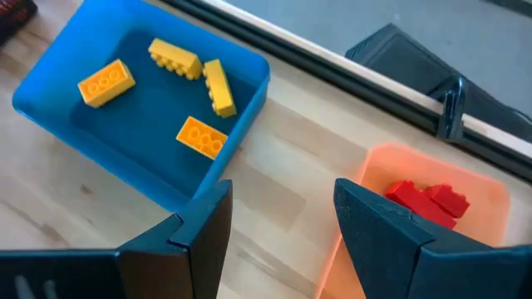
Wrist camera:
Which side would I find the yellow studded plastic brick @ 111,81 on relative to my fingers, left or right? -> left
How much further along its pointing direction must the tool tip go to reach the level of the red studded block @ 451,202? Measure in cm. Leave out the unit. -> 14.1
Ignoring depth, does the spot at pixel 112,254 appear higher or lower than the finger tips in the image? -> lower
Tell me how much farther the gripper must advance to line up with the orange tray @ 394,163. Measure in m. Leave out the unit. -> 0.175
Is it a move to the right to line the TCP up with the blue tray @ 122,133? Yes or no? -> no
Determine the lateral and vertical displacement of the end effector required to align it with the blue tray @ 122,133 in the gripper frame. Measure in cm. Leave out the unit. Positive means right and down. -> -20.0, 5.1
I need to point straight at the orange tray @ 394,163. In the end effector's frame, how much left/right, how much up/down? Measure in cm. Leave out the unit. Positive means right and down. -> 13.0, 6.2
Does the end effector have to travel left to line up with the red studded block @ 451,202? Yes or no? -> no
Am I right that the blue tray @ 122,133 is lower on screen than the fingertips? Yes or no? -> no
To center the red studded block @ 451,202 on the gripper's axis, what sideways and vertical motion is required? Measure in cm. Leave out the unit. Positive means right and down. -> 17.9, 9.0
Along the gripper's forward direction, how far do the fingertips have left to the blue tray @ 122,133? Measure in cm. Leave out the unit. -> 24.7
